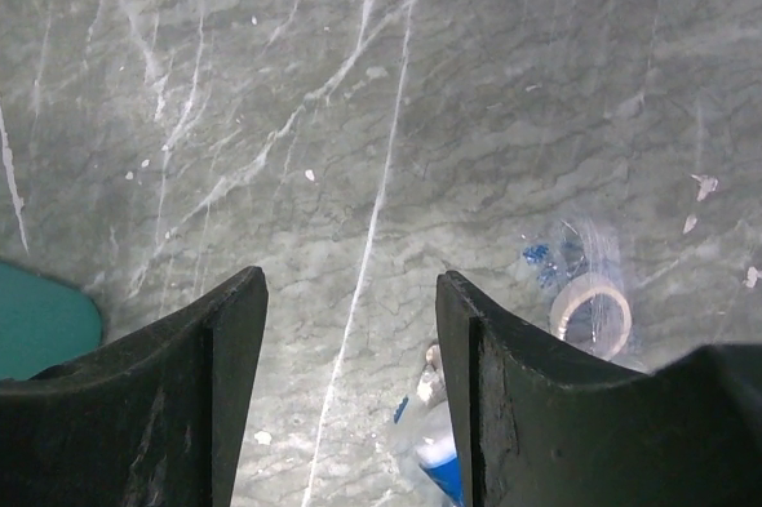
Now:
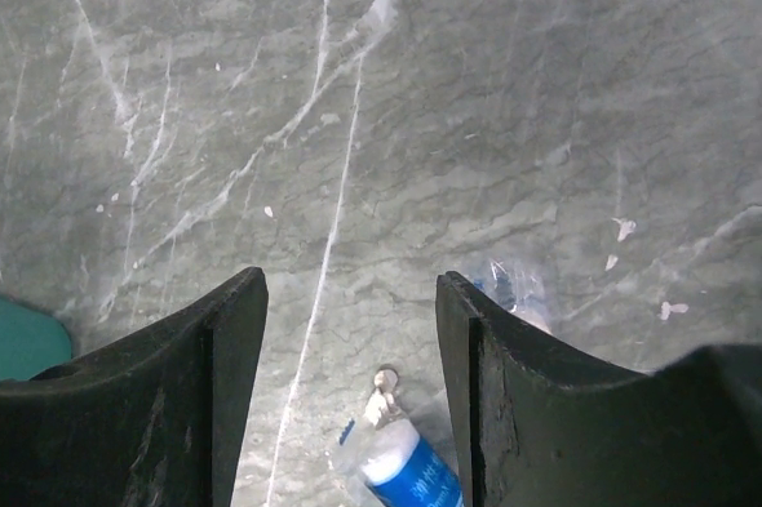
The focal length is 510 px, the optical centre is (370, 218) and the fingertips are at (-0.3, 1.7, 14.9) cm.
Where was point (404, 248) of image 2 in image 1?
[459, 212]
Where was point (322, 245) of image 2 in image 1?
[368, 211]
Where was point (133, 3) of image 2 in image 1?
out of view
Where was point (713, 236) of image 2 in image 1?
out of view
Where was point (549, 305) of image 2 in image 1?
[624, 270]
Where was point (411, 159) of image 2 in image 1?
[466, 114]
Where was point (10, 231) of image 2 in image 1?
[37, 202]
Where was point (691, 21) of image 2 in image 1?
out of view
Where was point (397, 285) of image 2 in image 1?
[450, 253]
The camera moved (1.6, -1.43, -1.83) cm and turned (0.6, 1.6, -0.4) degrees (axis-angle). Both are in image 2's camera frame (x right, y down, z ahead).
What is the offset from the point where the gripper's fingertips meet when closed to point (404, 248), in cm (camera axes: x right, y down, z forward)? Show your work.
In image 1: (459, 212)
Lens distortion: small
With the camera's turn undone = (459, 212) rotated by (-0.6, -1.6, 0.4) degrees = (444, 218)
Parallax in x = 444 - 404 = 40 px
Pixels from centre = 444 - 370 = 74 px
Depth = (focal length * move right - pixels from centre * move ahead) / parallax = (510 * 1.6 - 74 * (-1.83)) / 40 = (816 - (-135.42)) / 40 = 951.42 / 40 = 23.8 cm
Right of the camera = (x - centre x) * depth / focal length = (404 - 370) * 23.8 / 510 = 1.6 cm
Down from the camera = (y - centre y) * depth / focal length = (248 - 218) * 23.8 / 510 = 1.4 cm
Offset = (right, down, depth) - fingertips = (1.6, 1.4, 23.8) - (-0.3, 1.7, 14.9) = (1.9, -0.3, 8.9) cm
Between the fingers? no
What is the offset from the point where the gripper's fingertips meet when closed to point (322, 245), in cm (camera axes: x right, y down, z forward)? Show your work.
In image 1: (368, 211)
Lens distortion: small
With the camera's turn undone = (368, 211) rotated by (-0.6, -1.6, 0.4) degrees = (354, 216)
Parallax in x = 354 - 322 = 32 px
Pixels from centre = 354 - 370 = -16 px
Depth = (focal length * move right - pixels from centre * move ahead) / parallax = (510 * 1.6 - (-16) * (-1.83)) / 32 = (816 - 29.28) / 32 = 786.72 / 32 = 24.6 cm
Right of the camera = (x - centre x) * depth / focal length = (322 - 370) * 24.6 / 510 = -2.3 cm
Down from the camera = (y - centre y) * depth / focal length = (245 - 218) * 24.6 / 510 = 1.3 cm
Offset = (right, down, depth) - fingertips = (-2.3, 1.3, 24.6) - (-0.3, 1.7, 14.9) = (-2.0, -0.4, 9.7) cm
Between the fingers? no
